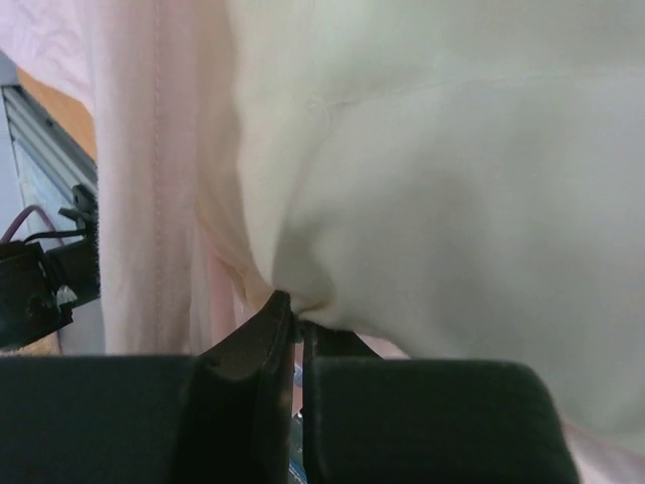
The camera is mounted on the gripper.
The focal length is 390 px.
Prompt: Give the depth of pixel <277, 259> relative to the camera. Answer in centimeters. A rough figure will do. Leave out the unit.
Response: 13

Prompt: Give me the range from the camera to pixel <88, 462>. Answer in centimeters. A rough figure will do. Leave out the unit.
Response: 3

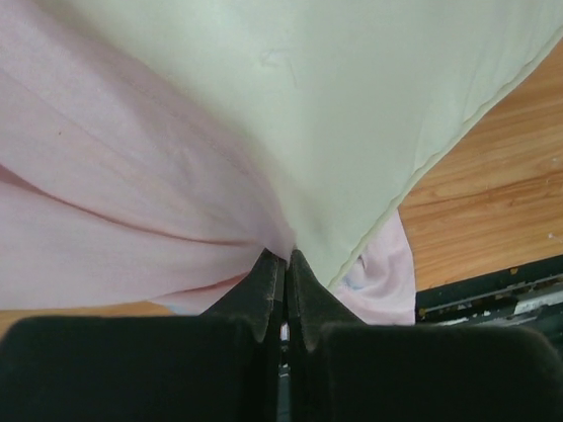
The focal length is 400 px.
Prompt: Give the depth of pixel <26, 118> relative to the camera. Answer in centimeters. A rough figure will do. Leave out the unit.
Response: 17

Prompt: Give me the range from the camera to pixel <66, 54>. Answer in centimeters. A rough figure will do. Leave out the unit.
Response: 16

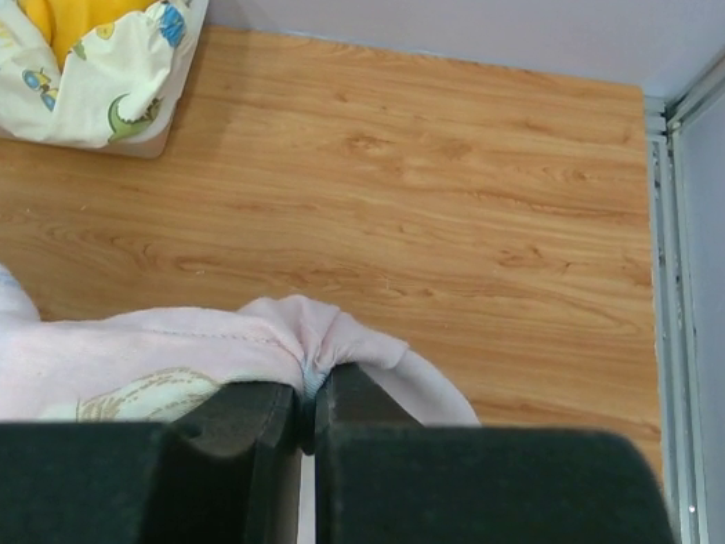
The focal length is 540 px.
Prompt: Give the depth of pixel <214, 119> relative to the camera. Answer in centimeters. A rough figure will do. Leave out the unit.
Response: 67

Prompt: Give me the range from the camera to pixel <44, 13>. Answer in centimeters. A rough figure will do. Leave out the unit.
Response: 53

